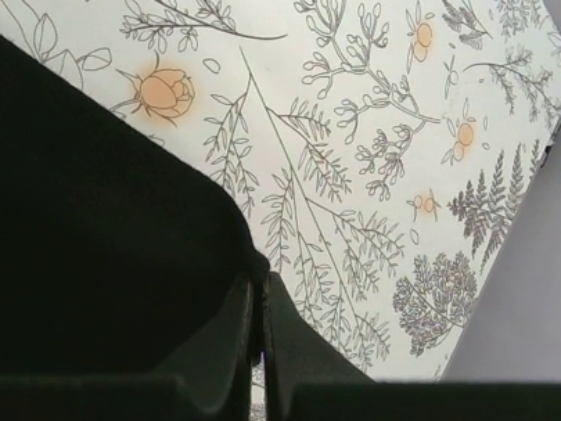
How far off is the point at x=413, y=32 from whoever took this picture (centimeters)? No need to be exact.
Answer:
25
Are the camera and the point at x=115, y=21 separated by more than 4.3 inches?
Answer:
yes
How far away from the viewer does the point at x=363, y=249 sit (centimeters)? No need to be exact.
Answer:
24
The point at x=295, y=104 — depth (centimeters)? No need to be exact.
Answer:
21
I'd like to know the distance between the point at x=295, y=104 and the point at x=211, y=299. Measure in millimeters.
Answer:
84
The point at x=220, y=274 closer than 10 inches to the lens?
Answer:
yes
